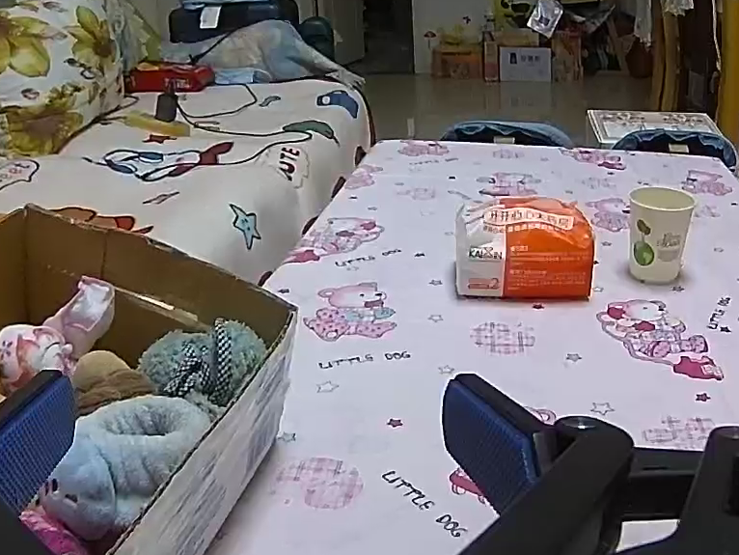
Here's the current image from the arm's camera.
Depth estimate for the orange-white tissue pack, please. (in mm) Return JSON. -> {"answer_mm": 452}
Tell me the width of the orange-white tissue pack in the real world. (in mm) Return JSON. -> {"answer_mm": 70}
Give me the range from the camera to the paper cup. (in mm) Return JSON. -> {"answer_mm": 448}
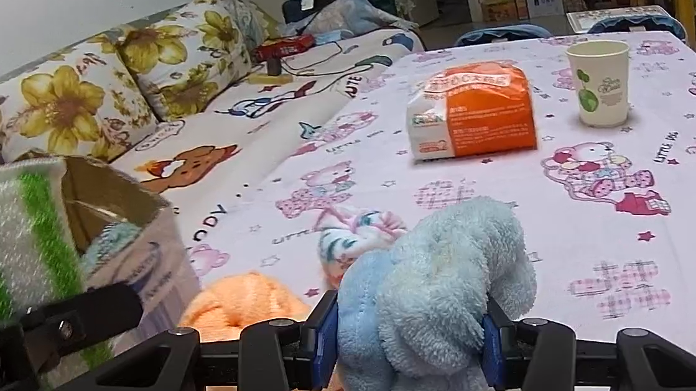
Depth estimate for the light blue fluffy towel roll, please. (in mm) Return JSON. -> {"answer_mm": 105}
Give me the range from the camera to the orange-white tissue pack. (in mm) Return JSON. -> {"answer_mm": 342}
